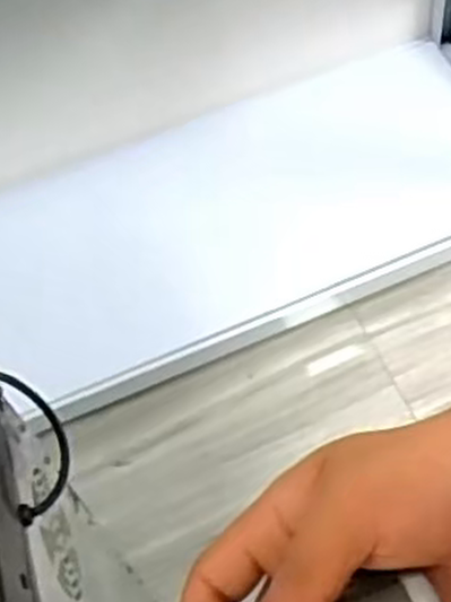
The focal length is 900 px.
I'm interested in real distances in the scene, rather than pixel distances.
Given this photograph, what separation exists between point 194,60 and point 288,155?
0.26 meters

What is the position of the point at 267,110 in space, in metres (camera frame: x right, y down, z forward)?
(0.074, -0.338, 1.569)

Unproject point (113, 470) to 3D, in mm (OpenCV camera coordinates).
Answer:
(-162, 245, 1376)

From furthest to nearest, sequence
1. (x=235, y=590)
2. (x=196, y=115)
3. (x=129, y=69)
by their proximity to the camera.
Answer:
(x=196, y=115)
(x=129, y=69)
(x=235, y=590)

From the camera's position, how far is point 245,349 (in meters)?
1.43

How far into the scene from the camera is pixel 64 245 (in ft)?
5.13

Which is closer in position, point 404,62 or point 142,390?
point 142,390

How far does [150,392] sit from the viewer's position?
1423 mm

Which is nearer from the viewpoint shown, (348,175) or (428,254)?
(428,254)

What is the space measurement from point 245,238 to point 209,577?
1.37 meters

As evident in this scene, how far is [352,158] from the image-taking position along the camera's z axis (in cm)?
160.6

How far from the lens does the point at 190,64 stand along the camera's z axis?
4.771 feet

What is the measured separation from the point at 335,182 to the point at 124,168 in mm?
382

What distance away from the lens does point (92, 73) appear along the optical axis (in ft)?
4.58

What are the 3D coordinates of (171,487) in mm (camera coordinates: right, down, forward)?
(-77, 268, 1362)

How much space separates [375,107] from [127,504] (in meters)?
0.80

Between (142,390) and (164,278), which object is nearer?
(142,390)

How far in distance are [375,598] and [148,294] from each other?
1.39 m

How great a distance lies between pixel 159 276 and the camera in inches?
65.30

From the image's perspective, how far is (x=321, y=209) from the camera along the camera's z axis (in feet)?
5.40

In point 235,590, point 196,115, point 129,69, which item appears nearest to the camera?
point 235,590

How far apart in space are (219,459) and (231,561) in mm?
1072

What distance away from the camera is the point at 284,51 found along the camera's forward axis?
1508mm
